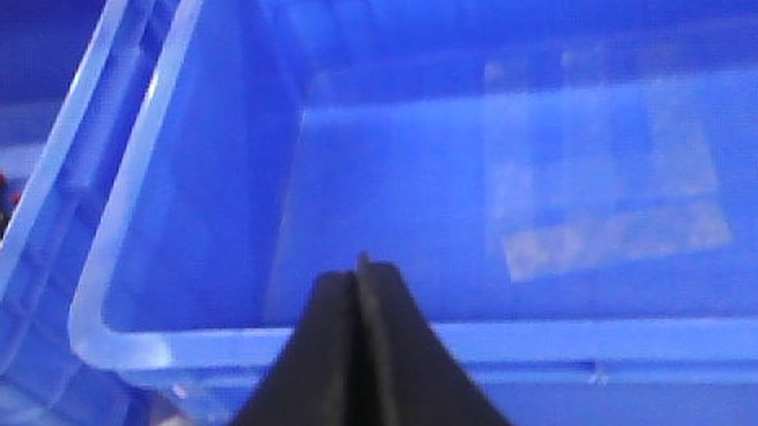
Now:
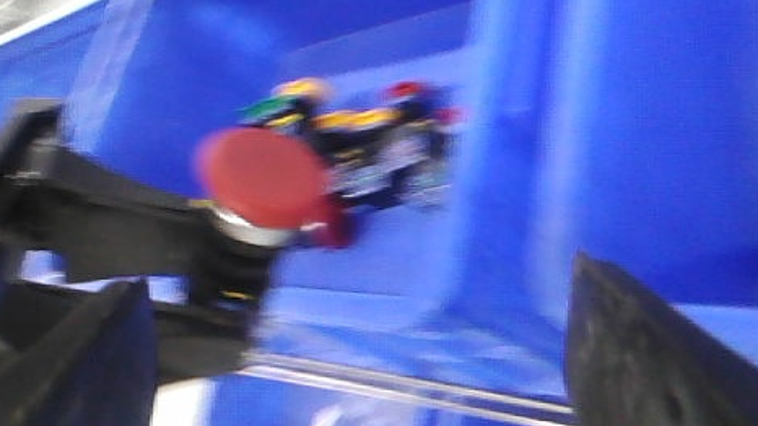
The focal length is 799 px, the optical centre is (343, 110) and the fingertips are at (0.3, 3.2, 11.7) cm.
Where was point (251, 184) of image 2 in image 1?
out of view
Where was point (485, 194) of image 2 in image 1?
[31, 253]
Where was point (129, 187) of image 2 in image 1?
out of view
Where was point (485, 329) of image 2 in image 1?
[14, 385]
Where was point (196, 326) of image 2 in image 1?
out of view
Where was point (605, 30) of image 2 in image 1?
[171, 121]
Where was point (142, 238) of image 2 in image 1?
out of view
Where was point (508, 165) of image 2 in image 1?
[62, 230]
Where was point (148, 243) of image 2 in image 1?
out of view
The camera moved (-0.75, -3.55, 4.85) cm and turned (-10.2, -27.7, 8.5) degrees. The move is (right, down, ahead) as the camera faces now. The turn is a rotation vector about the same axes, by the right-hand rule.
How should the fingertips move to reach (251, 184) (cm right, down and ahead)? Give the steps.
Match in image 1: out of view, so can't triangulate
Estimated depth ≈ 22.2 cm
Right of the camera = (x - centre x) * depth / focal length = (251 - 343) * 22.2 / 799 = -2.6 cm
Down from the camera = (y - centre y) * depth / focal length = (184 - 110) * 22.2 / 799 = 2.1 cm
From the fingertips = (right, down, depth) - fingertips = (-2.6, 2.1, 22.2) - (0.3, 3.2, 11.7) = (-2.9, -1.1, 10.5) cm
Would the fingertips close on that exact spot? no
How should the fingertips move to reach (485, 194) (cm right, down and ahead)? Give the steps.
Match in image 1: (31, 253)
Lens distortion: small
With the camera's turn undone = (31, 253) rotated by (10.2, 27.7, -8.5) degrees = (446, 116)
Disparity in y = 116 - 194 = -78 px
Pixels from centre = 116 - 110 = 6 px
Depth = (focal length * move down - pixels from centre * move ahead) / disparity = (799 * (-3.55) - 6 * 4.85) / (-78) = (-2836.45 - 29.1) / (-78) = -2865.55 / (-78) = 36.7 cm
Right of the camera = (x - centre x) * depth / focal length = (485 - 343) * 36.7 / 799 = 6.5 cm
Down from the camera = (y - centre y) * depth / focal length = (194 - 110) * 36.7 / 799 = 3.9 cm
From the fingertips = (right, down, depth) - fingertips = (6.5, 3.9, 36.7) - (0.3, 3.2, 11.7) = (6.2, 0.7, 25.0) cm
Would the fingertips close on that exact spot? no
